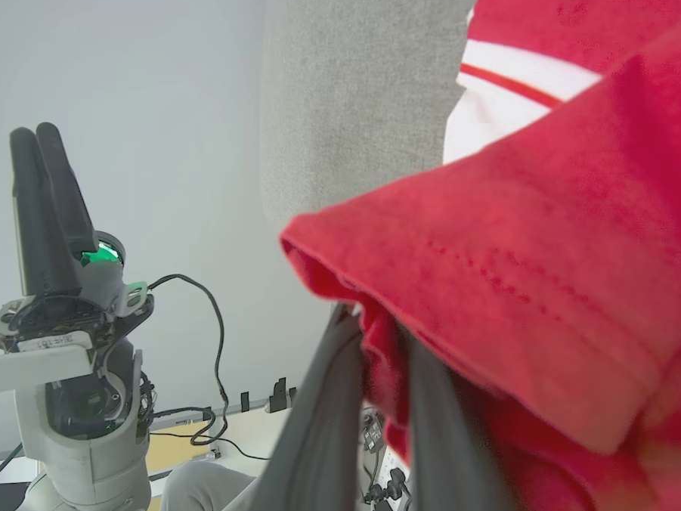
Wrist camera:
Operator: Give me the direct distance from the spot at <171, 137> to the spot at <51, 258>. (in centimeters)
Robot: 57.5
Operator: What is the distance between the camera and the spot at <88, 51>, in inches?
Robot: 25.9
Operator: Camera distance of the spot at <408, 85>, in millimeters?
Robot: 200
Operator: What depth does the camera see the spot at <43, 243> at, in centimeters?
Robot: 20.4
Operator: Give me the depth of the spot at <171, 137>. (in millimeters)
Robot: 711
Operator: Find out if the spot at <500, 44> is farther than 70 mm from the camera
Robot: yep
